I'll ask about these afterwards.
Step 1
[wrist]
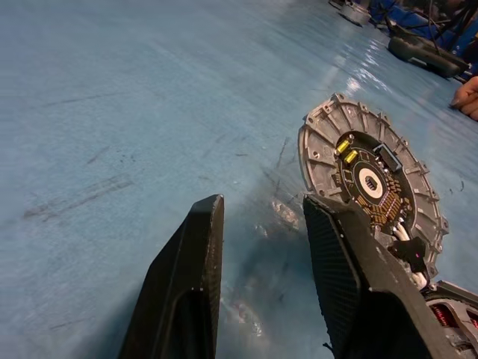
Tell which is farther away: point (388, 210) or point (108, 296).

Point (388, 210).

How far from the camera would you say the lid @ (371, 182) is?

137 mm.

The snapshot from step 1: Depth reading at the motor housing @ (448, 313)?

120 mm.

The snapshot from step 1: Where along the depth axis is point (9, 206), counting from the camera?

111 mm.

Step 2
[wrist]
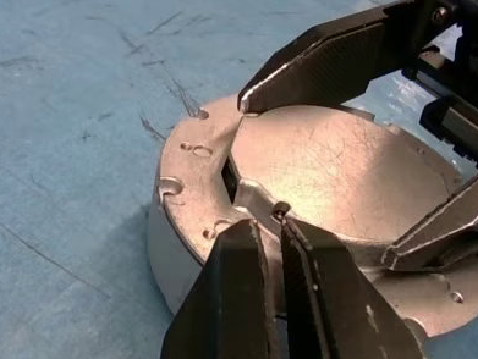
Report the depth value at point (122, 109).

191 mm.

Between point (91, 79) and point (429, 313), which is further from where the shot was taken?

Point (91, 79).

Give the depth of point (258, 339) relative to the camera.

63 mm.

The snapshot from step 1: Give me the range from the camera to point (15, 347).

83 mm.

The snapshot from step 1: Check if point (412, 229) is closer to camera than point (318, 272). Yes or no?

No.

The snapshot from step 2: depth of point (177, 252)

109 mm.

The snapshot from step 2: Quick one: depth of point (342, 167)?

124 mm.

